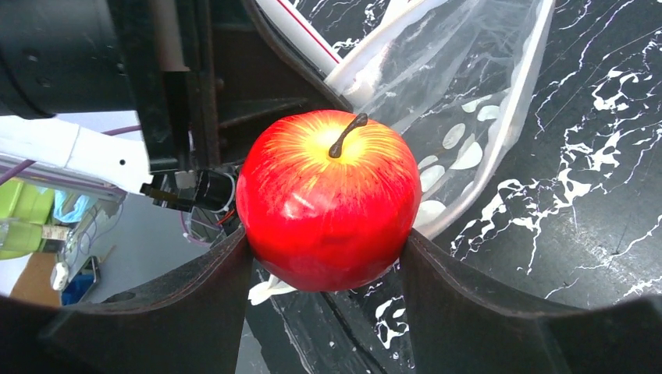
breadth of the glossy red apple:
67 mm
